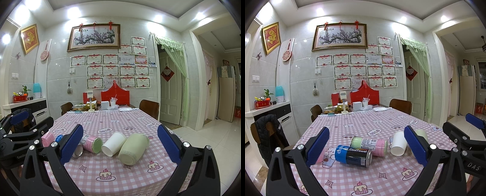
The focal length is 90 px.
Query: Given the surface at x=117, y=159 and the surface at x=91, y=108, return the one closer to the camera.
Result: the surface at x=117, y=159
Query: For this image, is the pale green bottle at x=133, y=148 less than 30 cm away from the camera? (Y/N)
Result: Y
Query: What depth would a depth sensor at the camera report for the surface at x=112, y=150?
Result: 28.7 cm
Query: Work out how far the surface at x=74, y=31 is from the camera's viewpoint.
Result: 126.9 cm
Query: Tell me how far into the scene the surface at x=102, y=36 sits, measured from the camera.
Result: 137.7 cm
